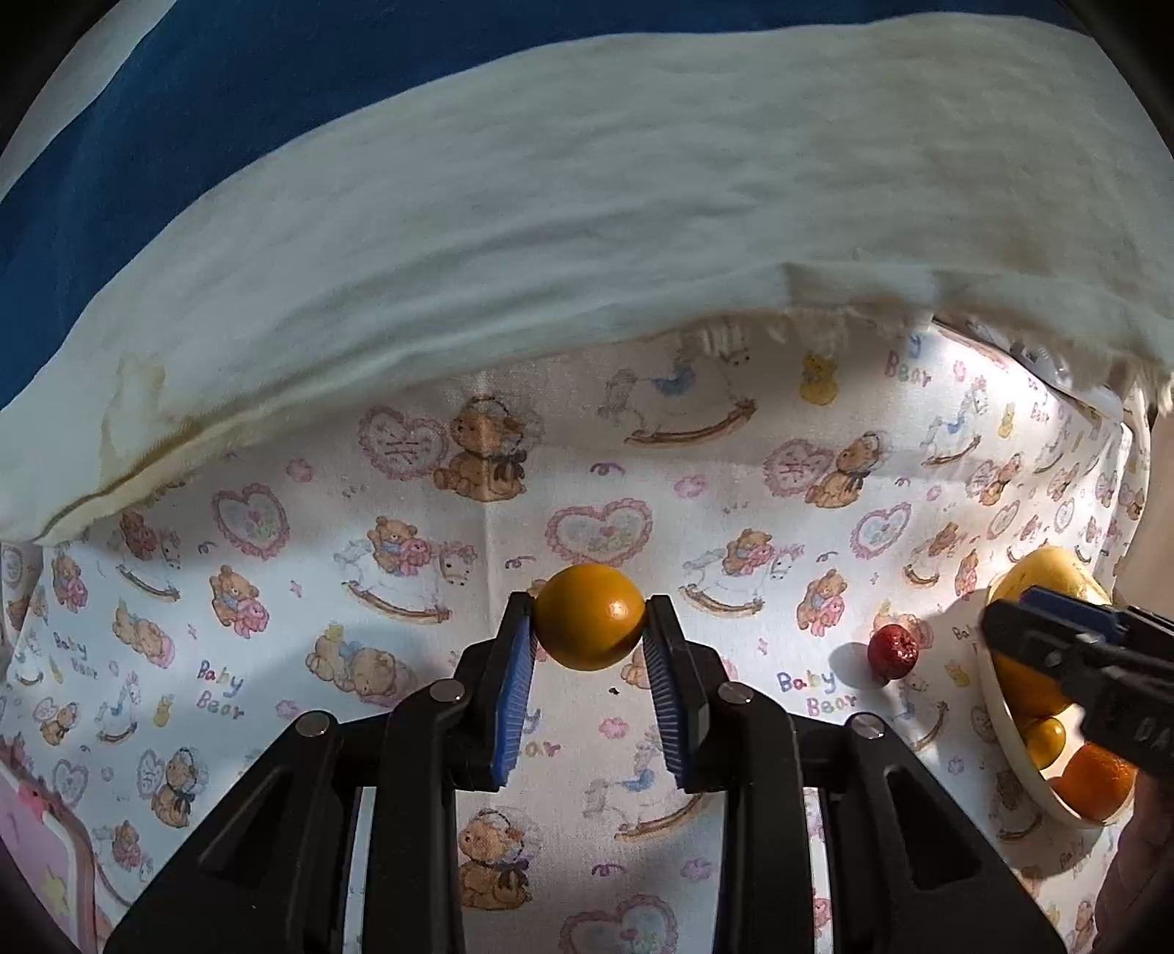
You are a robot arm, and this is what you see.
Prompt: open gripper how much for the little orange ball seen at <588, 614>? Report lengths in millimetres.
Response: Roughly 28 mm.

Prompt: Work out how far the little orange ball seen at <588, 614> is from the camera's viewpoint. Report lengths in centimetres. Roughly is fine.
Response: About 11 cm.

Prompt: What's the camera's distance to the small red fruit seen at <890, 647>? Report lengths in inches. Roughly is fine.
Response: 6 in or so.

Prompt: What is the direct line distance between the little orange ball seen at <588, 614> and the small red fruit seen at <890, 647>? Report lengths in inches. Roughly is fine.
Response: I'd say 6 in.

